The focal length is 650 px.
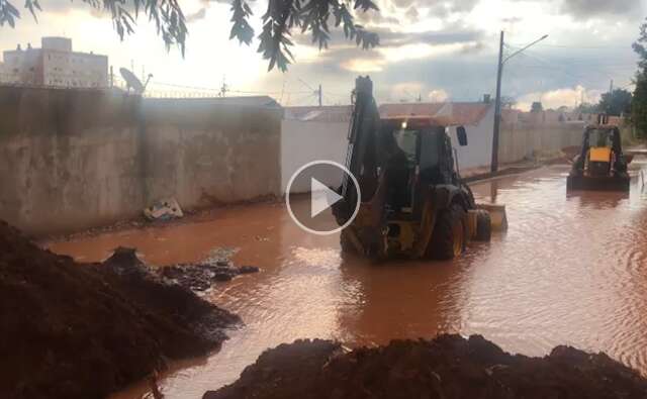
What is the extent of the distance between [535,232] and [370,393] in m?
11.0

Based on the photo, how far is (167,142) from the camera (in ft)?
50.6

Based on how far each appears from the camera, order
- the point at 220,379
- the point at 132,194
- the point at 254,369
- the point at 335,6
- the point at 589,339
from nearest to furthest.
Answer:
the point at 335,6 < the point at 254,369 < the point at 220,379 < the point at 589,339 < the point at 132,194

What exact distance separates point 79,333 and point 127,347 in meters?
0.48

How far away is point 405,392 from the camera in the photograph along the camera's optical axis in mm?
4129

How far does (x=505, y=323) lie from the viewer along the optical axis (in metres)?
7.71

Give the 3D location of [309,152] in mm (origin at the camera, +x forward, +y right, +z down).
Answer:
(20859, -436, -1518)

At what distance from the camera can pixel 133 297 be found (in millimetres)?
7176

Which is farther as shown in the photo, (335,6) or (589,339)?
(589,339)

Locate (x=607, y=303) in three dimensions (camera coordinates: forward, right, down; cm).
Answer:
(864, 375, 138)

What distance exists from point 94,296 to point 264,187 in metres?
12.5

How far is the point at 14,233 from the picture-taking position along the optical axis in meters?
6.51

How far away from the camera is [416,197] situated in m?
10.4

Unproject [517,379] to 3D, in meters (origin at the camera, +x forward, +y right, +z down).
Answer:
(4.34, 1.29, 1.20)

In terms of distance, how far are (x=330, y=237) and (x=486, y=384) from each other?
919 centimetres

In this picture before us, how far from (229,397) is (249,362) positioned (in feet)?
5.90

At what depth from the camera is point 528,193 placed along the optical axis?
2258cm

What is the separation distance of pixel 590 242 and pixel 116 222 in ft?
32.4

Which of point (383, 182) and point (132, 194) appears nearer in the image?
point (383, 182)

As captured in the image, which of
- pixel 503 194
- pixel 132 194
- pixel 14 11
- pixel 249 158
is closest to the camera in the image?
pixel 14 11

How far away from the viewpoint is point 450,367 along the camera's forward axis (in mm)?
4391

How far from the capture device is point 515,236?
1373cm

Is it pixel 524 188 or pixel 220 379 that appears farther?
pixel 524 188
